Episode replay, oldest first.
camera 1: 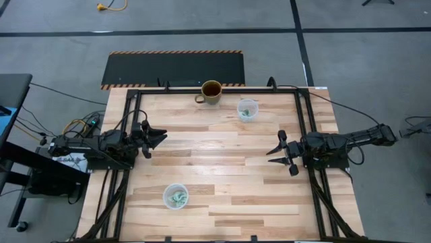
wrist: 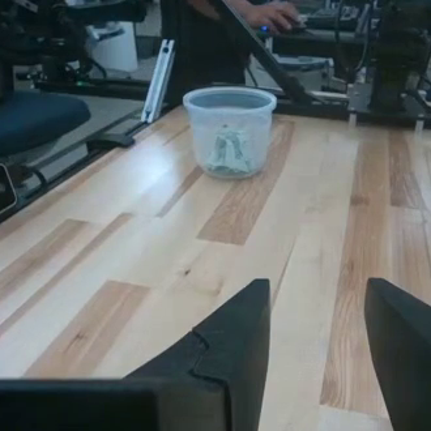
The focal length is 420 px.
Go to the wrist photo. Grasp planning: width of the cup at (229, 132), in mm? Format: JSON {"result_mm": 87}
